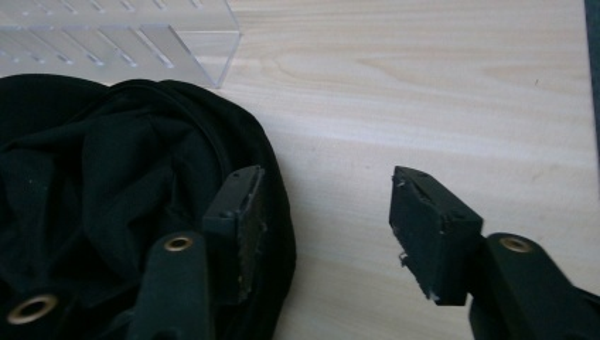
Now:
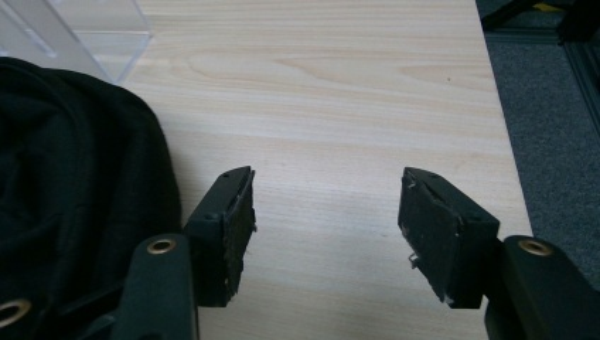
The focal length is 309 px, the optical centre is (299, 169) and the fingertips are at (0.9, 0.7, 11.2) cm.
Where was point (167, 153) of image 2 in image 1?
[274, 157]
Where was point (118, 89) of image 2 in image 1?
[233, 107]
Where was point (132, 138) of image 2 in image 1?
[253, 156]
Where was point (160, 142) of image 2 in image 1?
[269, 150]
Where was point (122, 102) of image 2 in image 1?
[240, 122]
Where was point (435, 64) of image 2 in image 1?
[522, 64]
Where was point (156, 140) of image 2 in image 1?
[267, 151]
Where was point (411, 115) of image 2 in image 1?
[491, 121]
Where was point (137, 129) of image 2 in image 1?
[257, 149]
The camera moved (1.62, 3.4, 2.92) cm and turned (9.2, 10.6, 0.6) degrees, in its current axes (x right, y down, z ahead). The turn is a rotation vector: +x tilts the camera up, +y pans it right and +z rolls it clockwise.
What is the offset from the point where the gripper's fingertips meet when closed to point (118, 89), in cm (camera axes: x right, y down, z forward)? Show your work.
In image 1: (233, 107)
Lens distortion: small
Corrected for the turn = (233, 107) rotated by (-9.2, -10.6, -0.6) degrees = (171, 156)
Parallax in y = 156 − 89 = 67 px
Pixels from centre = 156 − 169 = -13 px
Depth = (focal length × move down − pixels from centre × move ahead) / parallax = (309 × 3.4 − (-13) × 2.92) / 67 = (1050.6 − (-37.96)) / 67 = 1088.56 / 67 = 16.2 cm
Right of the camera ≈ -9.6 cm
Down from the camera ≈ -4.2 cm
Offset = (right, down, depth) − fingertips = (-9.6, -4.2, 16.2) − (0.9, 0.7, 11.2) = (-10.5, -4.9, 5.0) cm
Between the fingers? no
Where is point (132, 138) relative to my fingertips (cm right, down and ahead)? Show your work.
In image 1: (253, 156)
Lens distortion: small
Corrected for the turn = (253, 156) rotated by (-9.2, -10.6, -0.6) degrees = (192, 207)
Parallax in y = 207 − 138 = 69 px
Pixels from centre = 207 − 169 = 38 px
Depth = (focal length × move down − pixels from centre × move ahead) / parallax = (309 × 3.4 − 38 × 2.92) / 69 = (1050.6 − 110.96) / 69 = 939.64 / 69 = 13.6 cm
Right of the camera = (x − centre x) × depth / focal length = (132 − 299) × 13.6 / 309 = -7.4 cm
Down from the camera = (y − centre y) × depth / focal length = (138 − 169) × 13.6 / 309 = -1.4 cm
Offset = (right, down, depth) − fingertips = (-7.4, -1.4, 13.6) − (0.9, 0.7, 11.2) = (-8.3, -2.1, 2.4) cm
Between the fingers? no
